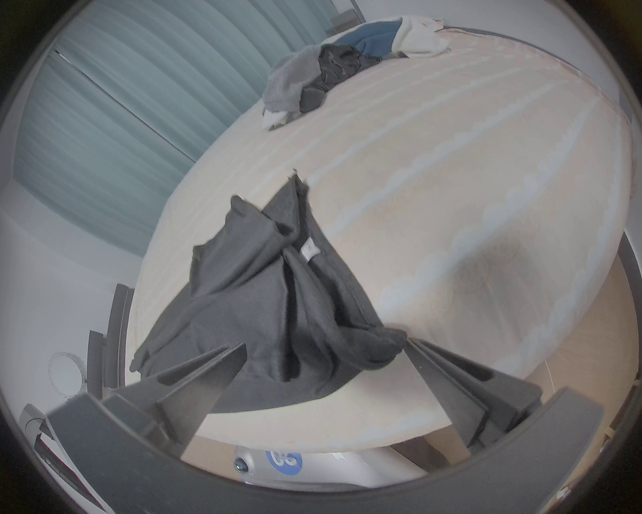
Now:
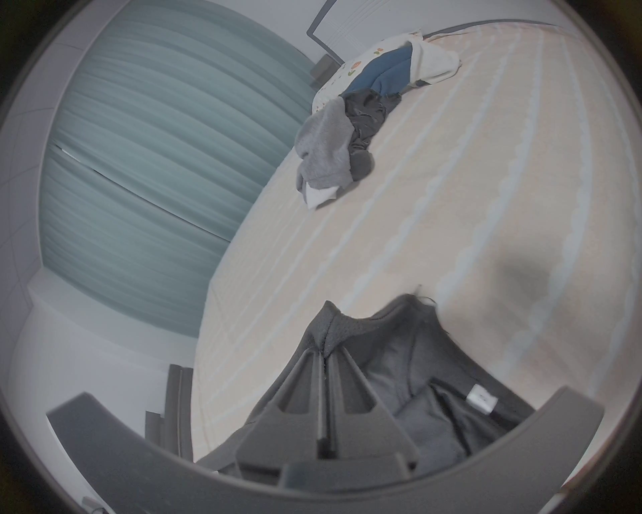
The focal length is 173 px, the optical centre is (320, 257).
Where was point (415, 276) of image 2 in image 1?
[301, 171]
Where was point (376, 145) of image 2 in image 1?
[334, 90]
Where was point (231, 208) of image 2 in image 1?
[207, 131]
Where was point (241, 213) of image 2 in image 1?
[214, 136]
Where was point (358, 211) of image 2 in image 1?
[292, 132]
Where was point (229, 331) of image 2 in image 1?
[173, 232]
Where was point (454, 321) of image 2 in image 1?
[309, 196]
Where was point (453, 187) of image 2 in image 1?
[358, 120]
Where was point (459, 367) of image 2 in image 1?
[297, 220]
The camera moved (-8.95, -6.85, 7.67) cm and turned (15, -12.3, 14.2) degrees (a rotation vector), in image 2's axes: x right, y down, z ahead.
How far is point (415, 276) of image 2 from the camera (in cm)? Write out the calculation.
Same point in image 1: (301, 171)
Lens distortion: too large to triangulate
Estimated depth ≈ 15.5 cm
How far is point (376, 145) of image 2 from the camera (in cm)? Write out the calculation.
Same point in image 1: (334, 90)
Lens distortion: too large to triangulate
Estimated depth ≈ 29.7 cm
